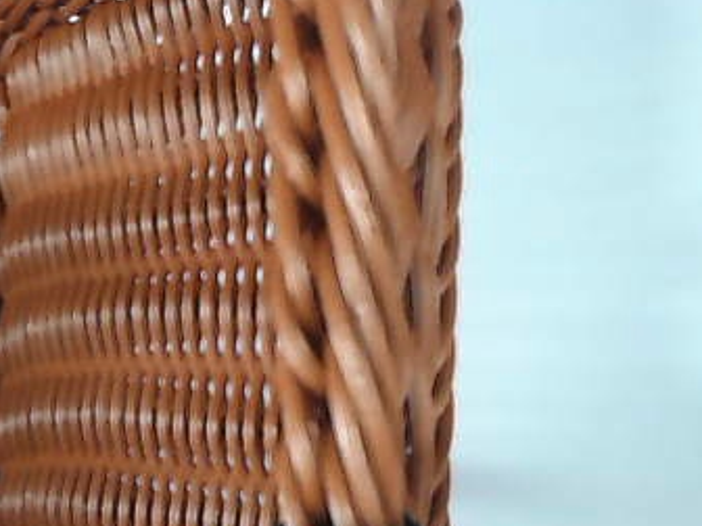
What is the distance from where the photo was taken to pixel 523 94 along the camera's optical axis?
12.85 inches

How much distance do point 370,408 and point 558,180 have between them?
218 mm

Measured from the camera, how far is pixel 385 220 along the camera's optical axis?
109 mm

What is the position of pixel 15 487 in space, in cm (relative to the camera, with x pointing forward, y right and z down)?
(23.5, -8.5, 5.7)

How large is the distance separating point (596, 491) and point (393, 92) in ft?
0.624

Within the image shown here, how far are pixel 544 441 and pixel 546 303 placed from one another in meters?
0.044

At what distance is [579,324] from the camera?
288 millimetres

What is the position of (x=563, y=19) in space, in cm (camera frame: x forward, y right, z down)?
(33.0, 7.2, -8.2)

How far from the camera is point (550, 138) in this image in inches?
12.42

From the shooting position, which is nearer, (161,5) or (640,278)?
(161,5)

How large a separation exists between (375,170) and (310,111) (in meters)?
0.011

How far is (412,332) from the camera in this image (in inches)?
4.67

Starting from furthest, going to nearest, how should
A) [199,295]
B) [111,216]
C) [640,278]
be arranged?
1. [640,278]
2. [111,216]
3. [199,295]

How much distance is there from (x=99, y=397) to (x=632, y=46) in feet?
0.669

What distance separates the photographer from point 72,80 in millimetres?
236

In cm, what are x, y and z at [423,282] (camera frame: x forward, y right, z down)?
(12.2, 0.9, 0.3)

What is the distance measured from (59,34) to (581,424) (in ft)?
0.586

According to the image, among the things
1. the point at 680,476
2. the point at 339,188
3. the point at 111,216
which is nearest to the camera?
the point at 339,188

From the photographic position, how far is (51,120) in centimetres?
23.9

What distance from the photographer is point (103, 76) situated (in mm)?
229

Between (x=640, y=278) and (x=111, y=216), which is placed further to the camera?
(x=640, y=278)

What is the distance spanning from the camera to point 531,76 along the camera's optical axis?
0.328 metres

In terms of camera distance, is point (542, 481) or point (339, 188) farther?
point (542, 481)
